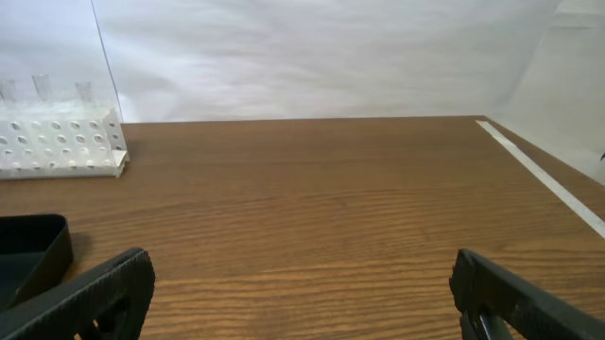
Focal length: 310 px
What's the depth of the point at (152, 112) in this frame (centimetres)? The depth is 58.2 centimetres.
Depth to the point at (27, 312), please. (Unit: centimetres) The point at (27, 312) sits about 5.9 centimetres away.
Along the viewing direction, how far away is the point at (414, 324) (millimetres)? The camera is 269 millimetres from the point at (414, 324).
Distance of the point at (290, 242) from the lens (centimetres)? Estimated at 34.5 centimetres.
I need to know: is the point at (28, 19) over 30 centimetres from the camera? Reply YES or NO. YES.
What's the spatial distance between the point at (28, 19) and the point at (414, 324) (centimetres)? Just about 66.7 centimetres.
